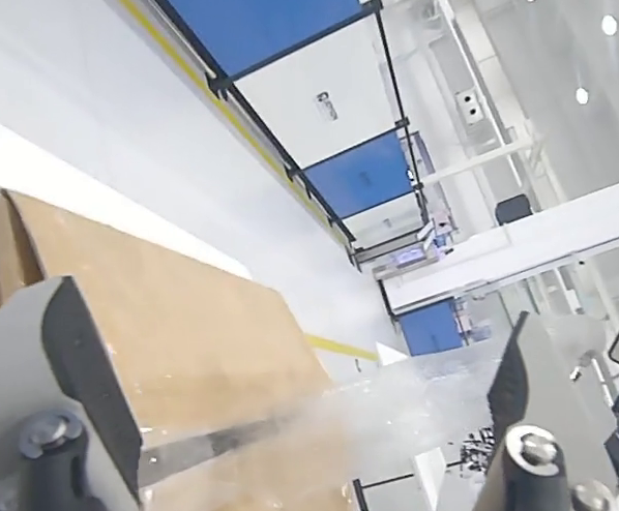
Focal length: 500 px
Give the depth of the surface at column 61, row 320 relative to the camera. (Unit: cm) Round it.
10 cm
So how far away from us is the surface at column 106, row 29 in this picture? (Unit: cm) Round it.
214 cm
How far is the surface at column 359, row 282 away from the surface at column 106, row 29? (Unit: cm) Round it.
422 cm
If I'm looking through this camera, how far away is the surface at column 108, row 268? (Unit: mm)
239 mm
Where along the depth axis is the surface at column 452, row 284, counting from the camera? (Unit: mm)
6215 mm
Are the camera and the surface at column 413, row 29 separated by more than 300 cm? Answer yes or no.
yes
